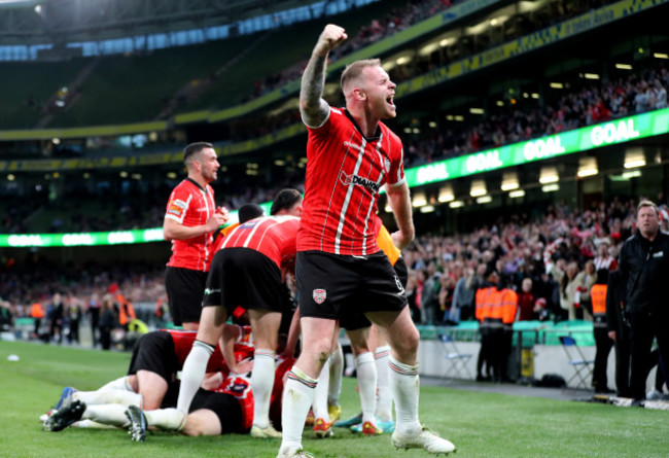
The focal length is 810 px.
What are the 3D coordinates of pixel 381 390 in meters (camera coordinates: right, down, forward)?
(0.39, 1.35, 6.72)

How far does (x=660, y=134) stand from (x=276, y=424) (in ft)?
52.0

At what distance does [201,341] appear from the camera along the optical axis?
618cm

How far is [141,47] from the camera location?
2530 inches

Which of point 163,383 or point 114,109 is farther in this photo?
point 114,109

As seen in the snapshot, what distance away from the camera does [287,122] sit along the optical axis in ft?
149

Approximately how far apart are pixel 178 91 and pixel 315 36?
12447 mm

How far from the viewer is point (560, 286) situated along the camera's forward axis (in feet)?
47.3

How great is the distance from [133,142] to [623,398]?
175 ft

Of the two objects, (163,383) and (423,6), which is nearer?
(163,383)

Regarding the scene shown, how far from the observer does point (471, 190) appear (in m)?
31.2

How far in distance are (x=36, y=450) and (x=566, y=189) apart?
24674 mm

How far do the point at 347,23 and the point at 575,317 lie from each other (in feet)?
125

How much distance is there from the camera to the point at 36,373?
47.6ft

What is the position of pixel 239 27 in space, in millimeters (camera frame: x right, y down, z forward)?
(-7111, -15068, 60281)

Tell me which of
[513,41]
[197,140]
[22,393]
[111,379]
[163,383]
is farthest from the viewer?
[197,140]

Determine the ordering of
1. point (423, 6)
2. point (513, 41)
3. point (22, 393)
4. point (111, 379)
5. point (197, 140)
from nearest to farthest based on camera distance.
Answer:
point (22, 393) < point (111, 379) < point (513, 41) < point (423, 6) < point (197, 140)

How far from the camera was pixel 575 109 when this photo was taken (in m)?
25.0

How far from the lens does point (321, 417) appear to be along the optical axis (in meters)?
6.19

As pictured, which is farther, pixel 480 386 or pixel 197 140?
pixel 197 140

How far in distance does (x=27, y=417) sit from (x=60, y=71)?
204ft

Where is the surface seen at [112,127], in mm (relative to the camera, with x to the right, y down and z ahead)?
(-15682, -7204, 57062)

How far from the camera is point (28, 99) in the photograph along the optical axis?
61969mm
